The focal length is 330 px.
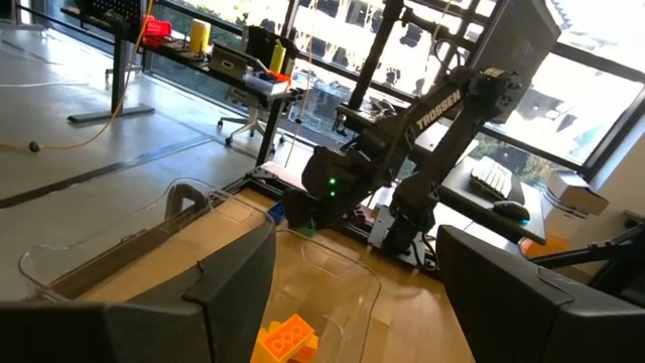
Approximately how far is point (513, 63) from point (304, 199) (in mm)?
838

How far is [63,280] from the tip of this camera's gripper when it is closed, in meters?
0.439

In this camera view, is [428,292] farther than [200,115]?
No

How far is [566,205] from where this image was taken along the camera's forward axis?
2.818 metres

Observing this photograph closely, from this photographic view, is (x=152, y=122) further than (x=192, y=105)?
No

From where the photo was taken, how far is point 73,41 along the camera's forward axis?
377.0cm

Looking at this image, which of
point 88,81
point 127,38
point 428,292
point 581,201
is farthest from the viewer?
point 88,81

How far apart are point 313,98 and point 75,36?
9.346 feet

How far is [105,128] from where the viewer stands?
8.351ft

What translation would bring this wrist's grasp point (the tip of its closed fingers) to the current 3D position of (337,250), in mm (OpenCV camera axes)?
(13, 115, 552)

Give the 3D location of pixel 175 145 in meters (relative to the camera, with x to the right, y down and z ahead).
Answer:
(-1.260, -0.324, 2.727)

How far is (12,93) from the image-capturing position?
8.352 feet

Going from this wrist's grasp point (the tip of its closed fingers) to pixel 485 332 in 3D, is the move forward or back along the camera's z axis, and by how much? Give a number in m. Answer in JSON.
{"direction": "back", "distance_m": 0.031}

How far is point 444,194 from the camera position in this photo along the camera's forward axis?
103.3 centimetres

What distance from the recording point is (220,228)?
0.600 m

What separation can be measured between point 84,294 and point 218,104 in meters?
3.535

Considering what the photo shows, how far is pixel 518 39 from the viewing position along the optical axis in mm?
920

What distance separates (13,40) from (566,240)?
5.983 metres

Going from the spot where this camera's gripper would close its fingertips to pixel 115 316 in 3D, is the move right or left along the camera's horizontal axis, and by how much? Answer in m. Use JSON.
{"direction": "left", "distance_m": 0.035}

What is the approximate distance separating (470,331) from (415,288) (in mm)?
597

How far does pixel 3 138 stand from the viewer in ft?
6.609

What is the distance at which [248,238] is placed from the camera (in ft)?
0.305

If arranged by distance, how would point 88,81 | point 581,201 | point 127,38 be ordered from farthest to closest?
1. point 88,81
2. point 581,201
3. point 127,38

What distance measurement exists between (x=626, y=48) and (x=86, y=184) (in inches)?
164.14

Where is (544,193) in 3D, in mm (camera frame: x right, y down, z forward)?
(2114, 85, 3113)

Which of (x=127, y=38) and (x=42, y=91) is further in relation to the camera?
(x=42, y=91)

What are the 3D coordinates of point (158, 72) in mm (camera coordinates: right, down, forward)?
(-1932, -1298, 3740)
